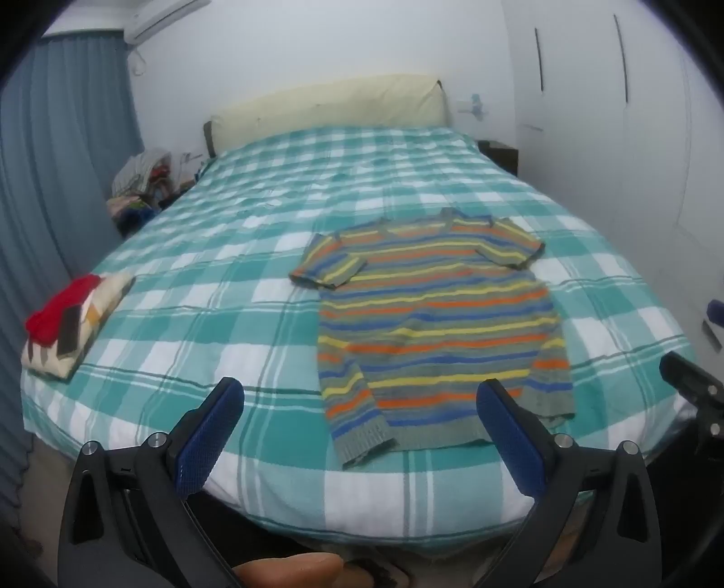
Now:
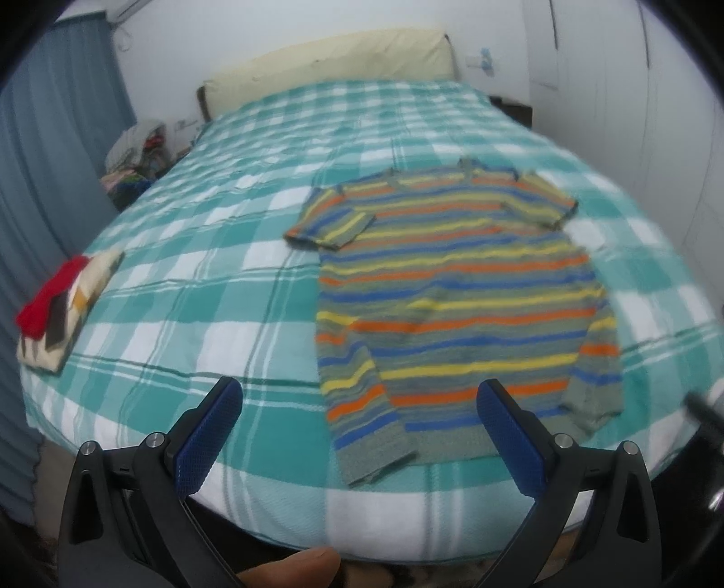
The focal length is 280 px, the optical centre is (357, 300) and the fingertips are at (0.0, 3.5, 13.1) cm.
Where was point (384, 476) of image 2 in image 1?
[371, 459]
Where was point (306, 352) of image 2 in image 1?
[309, 367]
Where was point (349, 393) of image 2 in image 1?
[344, 397]
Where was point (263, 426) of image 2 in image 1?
[273, 424]
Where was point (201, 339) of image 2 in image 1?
[217, 357]
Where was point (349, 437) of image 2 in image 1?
[344, 428]
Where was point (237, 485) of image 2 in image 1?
[250, 471]
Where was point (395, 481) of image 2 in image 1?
[379, 464]
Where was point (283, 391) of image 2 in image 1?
[291, 397]
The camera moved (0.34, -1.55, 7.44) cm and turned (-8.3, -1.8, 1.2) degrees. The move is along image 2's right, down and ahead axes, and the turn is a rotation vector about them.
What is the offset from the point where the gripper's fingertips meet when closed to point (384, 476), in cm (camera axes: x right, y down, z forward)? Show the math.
In image 1: (371, 459)
Lens distortion: noticeable, but triangulation still works here
Without the rotation = (371, 459) rotated by (8.3, 1.8, -1.2) degrees = (381, 409)
Disparity in y = 409 - 476 = -67 px
Pixels from centre = 409 - 300 = 109 px
Depth = (focal length × move down - pixels from centre × move ahead) / disparity = (280 × (-1.55) - 109 × 7.44) / (-67) = (-434 - 810.96) / (-67) = -1244.96 / (-67) = 18.6 cm
Right of the camera ≈ 2.1 cm
Down from the camera ≈ 13.7 cm
Offset = (right, down, depth) - fingertips = (2.1, 13.7, 18.6) - (0.0, 3.5, 13.1) = (2.1, 10.2, 5.5) cm
Between the fingers? no
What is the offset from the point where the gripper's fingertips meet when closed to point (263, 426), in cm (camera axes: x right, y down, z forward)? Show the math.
In image 1: (273, 424)
Lens distortion: noticeable, but triangulation still works here
Without the rotation = (273, 424) rotated by (8.3, 1.8, -1.2) degrees = (289, 379)
Disparity in y = 379 - 426 = -47 px
Pixels from centre = 379 - 300 = 79 px
Depth = (focal length × move down - pixels from centre × move ahead) / disparity = (280 × (-1.55) - 79 × 7.44) / (-47) = (-434 - 587.76) / (-47) = -1021.76 / (-47) = 21.7 cm
Right of the camera ≈ -8.2 cm
Down from the camera ≈ 11.0 cm
Offset = (right, down, depth) - fingertips = (-8.2, 11.0, 21.7) - (0.0, 3.5, 13.1) = (-8.2, 7.5, 8.6) cm
Between the fingers? no
